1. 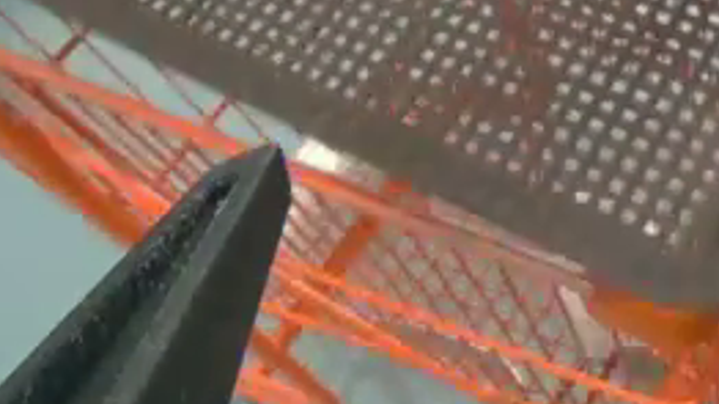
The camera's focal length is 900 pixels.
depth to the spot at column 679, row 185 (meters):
0.352
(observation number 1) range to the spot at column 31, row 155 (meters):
0.592
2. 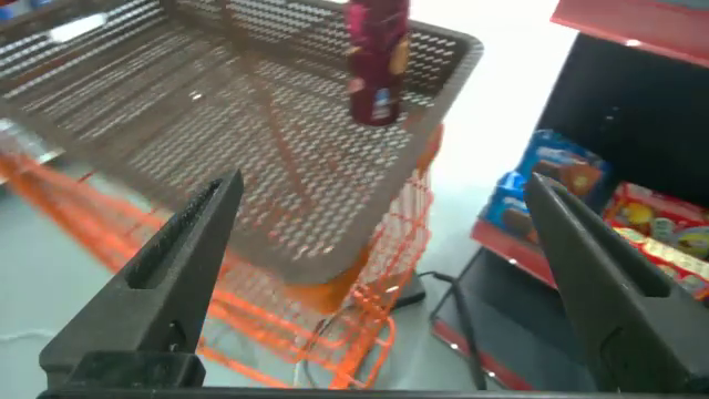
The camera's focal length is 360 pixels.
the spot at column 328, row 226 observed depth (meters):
0.340
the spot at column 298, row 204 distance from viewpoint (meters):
0.356
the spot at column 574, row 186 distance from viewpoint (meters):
0.664
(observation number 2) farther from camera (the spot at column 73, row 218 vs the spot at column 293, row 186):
spot at column 73, row 218
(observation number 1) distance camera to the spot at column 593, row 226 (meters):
0.283
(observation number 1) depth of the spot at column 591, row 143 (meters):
0.376
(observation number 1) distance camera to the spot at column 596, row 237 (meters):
0.281
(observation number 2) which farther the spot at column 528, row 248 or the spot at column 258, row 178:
spot at column 528, row 248
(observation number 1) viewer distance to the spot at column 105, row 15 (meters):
0.418
